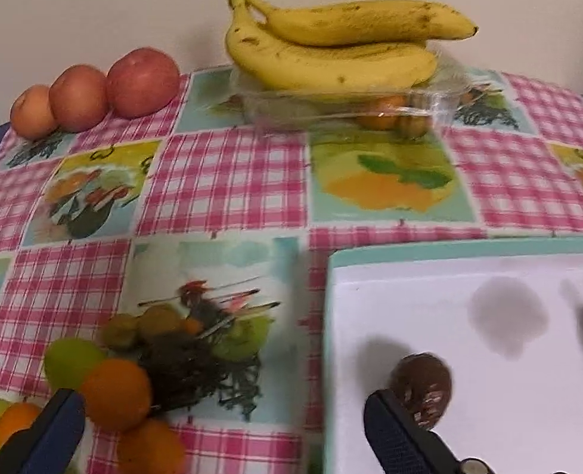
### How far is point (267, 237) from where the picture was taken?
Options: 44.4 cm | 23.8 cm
23.8 cm

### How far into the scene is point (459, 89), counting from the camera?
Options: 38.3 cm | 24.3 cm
24.3 cm

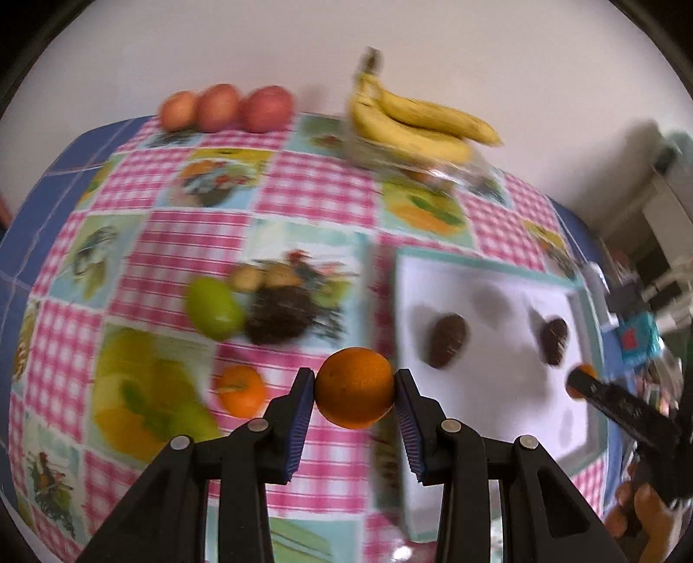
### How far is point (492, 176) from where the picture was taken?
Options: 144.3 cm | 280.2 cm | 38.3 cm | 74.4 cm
38.3 cm

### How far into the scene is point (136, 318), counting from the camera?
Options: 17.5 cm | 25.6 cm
17.5 cm

